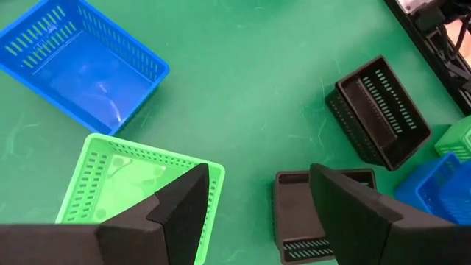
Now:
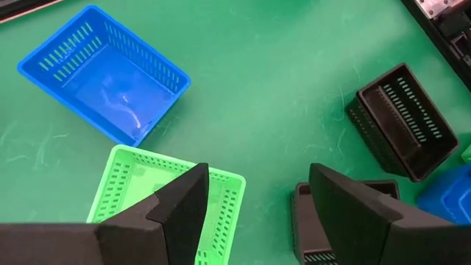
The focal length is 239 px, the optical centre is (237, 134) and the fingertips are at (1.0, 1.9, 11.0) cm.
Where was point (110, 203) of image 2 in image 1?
[86, 194]
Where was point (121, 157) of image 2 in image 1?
[96, 146]
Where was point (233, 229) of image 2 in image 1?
[213, 218]
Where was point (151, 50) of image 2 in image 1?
[128, 37]
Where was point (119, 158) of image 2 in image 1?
[94, 147]
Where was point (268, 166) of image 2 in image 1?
[249, 156]
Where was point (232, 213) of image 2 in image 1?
[211, 202]
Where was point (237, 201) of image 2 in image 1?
[216, 190]
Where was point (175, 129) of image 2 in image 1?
[154, 118]
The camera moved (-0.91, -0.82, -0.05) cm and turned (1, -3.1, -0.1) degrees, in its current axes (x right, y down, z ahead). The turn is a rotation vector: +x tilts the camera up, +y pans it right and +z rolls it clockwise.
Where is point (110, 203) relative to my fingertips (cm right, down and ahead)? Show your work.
In image 1: (86, 194)
Lens distortion: small
Corrected for the turn = (86, 194) rotated by (-1, 3.1, 0.1) degrees = (103, 196)
Parallax in x = 103 − 110 = -7 px, too small to triangulate
Depth by eye ≈ 26.7 cm
Right of the camera = (x − centre x) × depth ÷ focal length = (110 − 237) × 26.7 ÷ 239 = -14.2 cm
Down from the camera = (y − centre y) × depth ÷ focal length = (203 − 134) × 26.7 ÷ 239 = 7.7 cm
From the fingertips = (right, down, depth) − fingertips = (-14.2, 7.7, 26.7) − (1.0, 1.9, 11.0) = (-15.2, 5.8, 15.7) cm
Would the fingertips close on that exact spot? no
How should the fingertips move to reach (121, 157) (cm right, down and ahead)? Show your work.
In image 1: (96, 146)
Lens distortion: small
Corrected for the turn = (96, 146) rotated by (-1, 3.1, 0.1) degrees = (113, 150)
Parallax in x = 113 − 121 = -8 px, too small to triangulate
Depth by eye ≈ 26.5 cm
Right of the camera = (x − centre x) × depth ÷ focal length = (121 − 237) × 26.5 ÷ 239 = -12.9 cm
Down from the camera = (y − centre y) × depth ÷ focal length = (157 − 134) × 26.5 ÷ 239 = 2.6 cm
From the fingertips = (right, down, depth) − fingertips = (-12.9, 2.6, 26.5) − (1.0, 1.9, 11.0) = (-13.9, 0.7, 15.5) cm
Would the fingertips close on that exact spot? no
